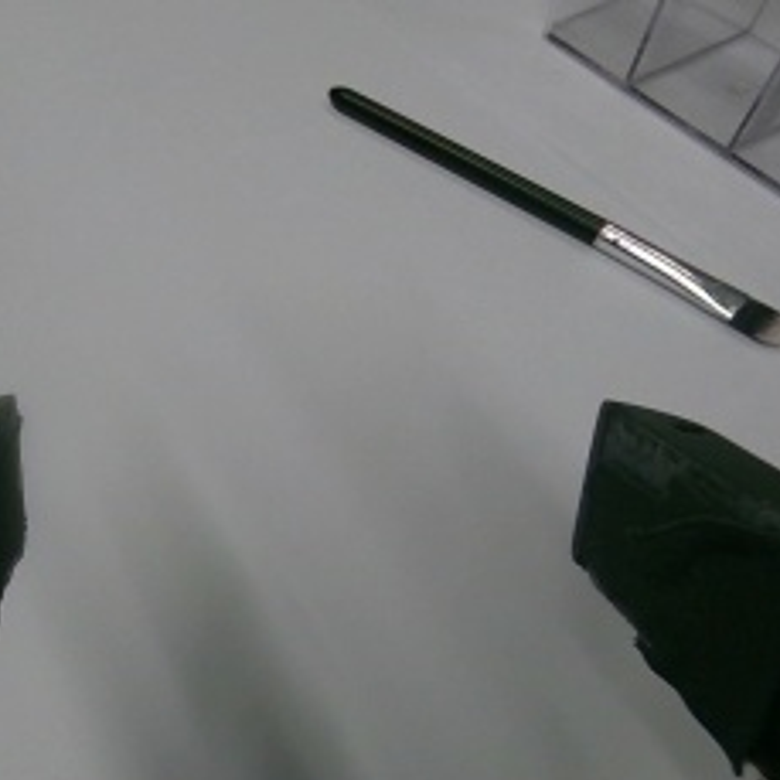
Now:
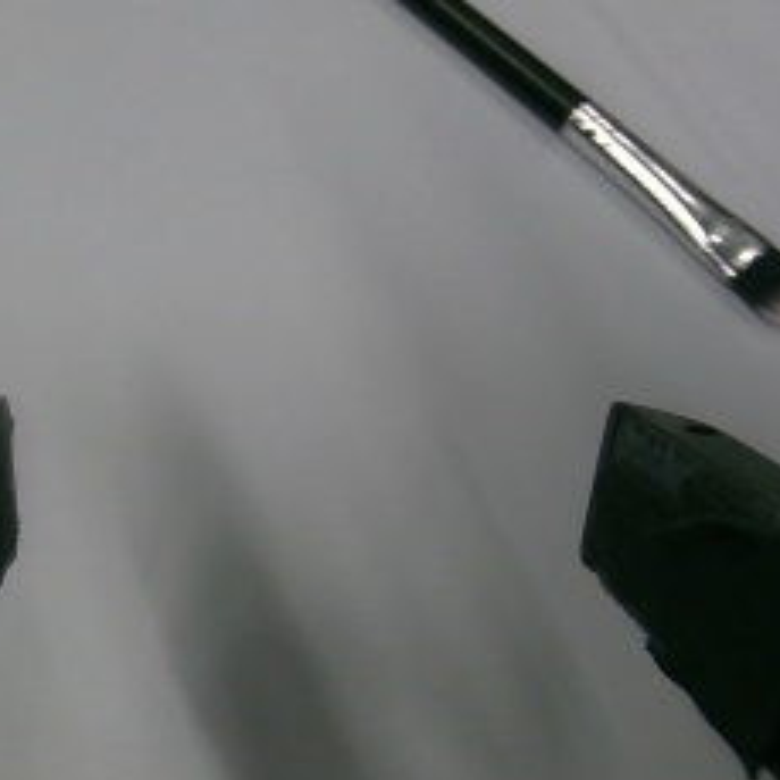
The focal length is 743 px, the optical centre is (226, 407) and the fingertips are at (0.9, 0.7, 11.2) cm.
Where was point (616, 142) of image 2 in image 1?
[636, 245]
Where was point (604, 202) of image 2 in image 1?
[635, 281]
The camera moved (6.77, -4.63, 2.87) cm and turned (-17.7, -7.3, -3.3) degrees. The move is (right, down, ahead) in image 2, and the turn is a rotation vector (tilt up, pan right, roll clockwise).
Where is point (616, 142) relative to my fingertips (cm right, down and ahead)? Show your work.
In image 1: (636, 245)
Lens distortion: small
Corrected for the turn = (636, 245) rotated by (17.7, 7.3, 3.3) degrees = (855, -17)
Parallax in x = 855 - 616 = 239 px
Pixels from centre = 855 - 226 = 629 px
Depth = (focal length * move right - pixels from centre * move ahead) / parallax = (743 * 6.77 - 629 * 2.87) / 239 = (5030.11 - 1805.23) / 239 = 3224.88 / 239 = 13.5 cm
Right of the camera = (x - centre x) * depth / focal length = (616 - 226) * 13.5 / 743 = 7.1 cm
Down from the camera = (y - centre y) * depth / focal length = (142 - 407) * 13.5 / 743 = -4.8 cm
From the fingertips = (right, down, depth) - fingertips = (7.1, -4.8, 13.5) - (0.9, 0.7, 11.2) = (6.2, -5.5, 2.3) cm
Would closing now pinch that exact spot? no
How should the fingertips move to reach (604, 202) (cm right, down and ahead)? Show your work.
In image 1: (635, 281)
Lens distortion: small
Corrected for the turn = (635, 281) rotated by (17.7, 7.3, 3.3) degrees = (840, 31)
Parallax in x = 840 - 604 = 236 px
Pixels from centre = 840 - 226 = 614 px
Depth = (focal length * move right - pixels from centre * move ahead) / parallax = (743 * 6.77 - 614 * 2.87) / 236 = (5030.11 - 1762.18) / 236 = 3267.93 / 236 = 13.8 cm
Right of the camera = (x - centre x) * depth / focal length = (604 - 226) * 13.8 / 743 = 7.0 cm
Down from the camera = (y - centre y) * depth / focal length = (202 - 407) * 13.8 / 743 = -3.8 cm
From the fingertips = (right, down, depth) - fingertips = (7.0, -3.8, 13.8) - (0.9, 0.7, 11.2) = (6.1, -4.5, 2.6) cm
Would closing now pinch that exact spot? no
